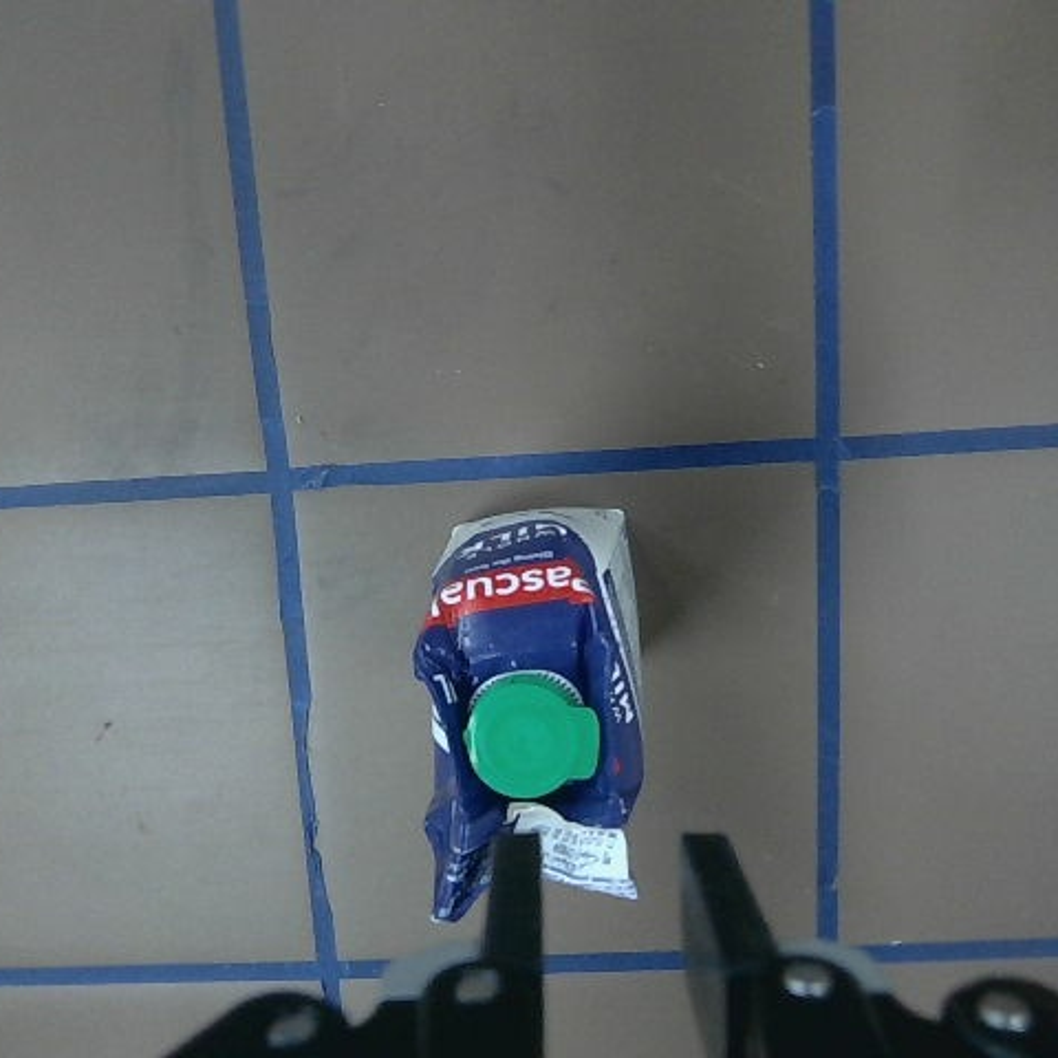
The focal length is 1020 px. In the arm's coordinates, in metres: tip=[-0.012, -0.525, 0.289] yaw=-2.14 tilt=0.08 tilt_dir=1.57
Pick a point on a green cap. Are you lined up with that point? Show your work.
Green cap: at (534, 739)
Spot straight below the gripper: (610, 697)
Gap right in the image: about -0.020 m
Gap up in the image: about -0.009 m
Image right, in the arm's axes = (cos(yaw), sin(yaw)) = (cos(-2.14), sin(-2.14)) = (-0.539, -0.842)
Image up, in the arm's axes = (-sin(yaw), cos(yaw)) = (0.842, -0.539)
Move = gap right * image right + gap up * image up = -0.020 * (-0.539, -0.842) + (-0.009) * (0.842, -0.539) = (0.003, 0.022) m
Target = tip + move = (-0.012, -0.525) + (0.003, 0.022) = (-0.009, -0.503) m
Distance to move = sqrt(0.003^2 + 0.022^2) = 0.022 m
Lined up (within 0.02 m)? 0.022 >= 0.02, so no
